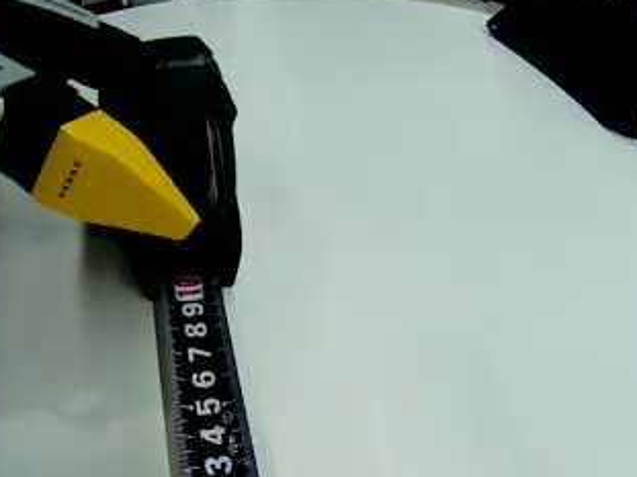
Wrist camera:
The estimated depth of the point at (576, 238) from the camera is 9.2in.
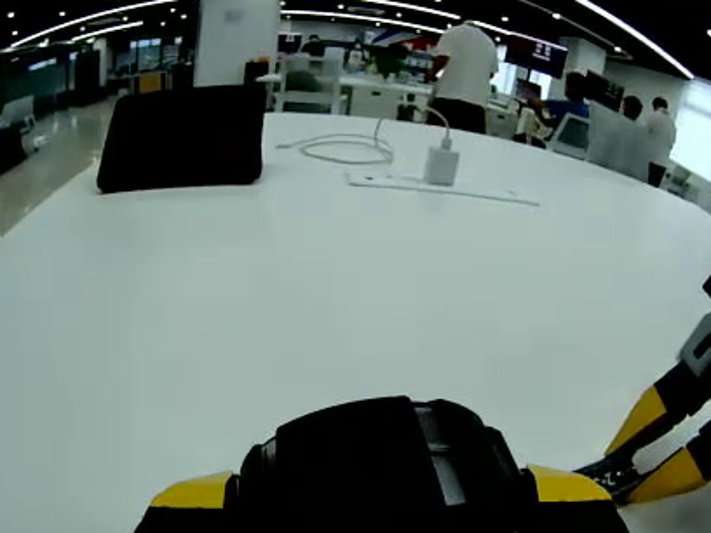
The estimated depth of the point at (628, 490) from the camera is 4.9in.
